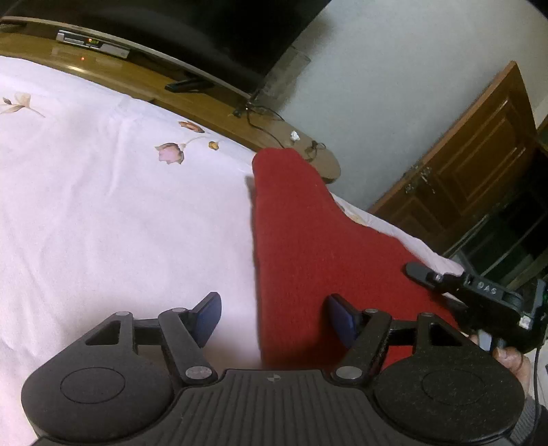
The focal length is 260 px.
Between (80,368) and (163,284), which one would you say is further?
(163,284)

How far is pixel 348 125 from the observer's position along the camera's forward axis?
3.372 feet

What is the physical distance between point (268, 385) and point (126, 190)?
136 millimetres

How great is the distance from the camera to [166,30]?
1.452 ft

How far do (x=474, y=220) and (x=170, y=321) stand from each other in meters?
2.089

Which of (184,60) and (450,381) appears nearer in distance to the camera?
(450,381)

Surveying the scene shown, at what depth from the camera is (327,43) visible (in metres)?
0.745

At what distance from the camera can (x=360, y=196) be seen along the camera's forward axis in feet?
4.439

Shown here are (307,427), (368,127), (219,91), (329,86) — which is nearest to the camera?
(307,427)

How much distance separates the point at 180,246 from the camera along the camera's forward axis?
137 mm

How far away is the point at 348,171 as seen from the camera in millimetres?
1218

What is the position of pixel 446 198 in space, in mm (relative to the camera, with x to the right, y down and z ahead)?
(1012, -227, 1270)

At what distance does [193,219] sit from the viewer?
0.520ft

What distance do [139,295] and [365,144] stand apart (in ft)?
3.994

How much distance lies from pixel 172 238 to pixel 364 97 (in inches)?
42.68

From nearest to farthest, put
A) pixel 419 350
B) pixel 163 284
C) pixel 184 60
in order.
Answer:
pixel 419 350 → pixel 163 284 → pixel 184 60

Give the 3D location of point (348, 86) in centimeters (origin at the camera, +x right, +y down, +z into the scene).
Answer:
(30.0, -61.3, 89.2)

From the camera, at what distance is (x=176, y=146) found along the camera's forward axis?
20.4 centimetres

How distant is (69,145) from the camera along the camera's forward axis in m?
0.125

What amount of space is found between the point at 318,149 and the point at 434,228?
1.046 m

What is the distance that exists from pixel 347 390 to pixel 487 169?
178.1cm

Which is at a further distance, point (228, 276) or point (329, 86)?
point (329, 86)

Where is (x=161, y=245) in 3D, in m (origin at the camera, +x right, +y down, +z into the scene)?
(-0.061, 0.004, 0.129)
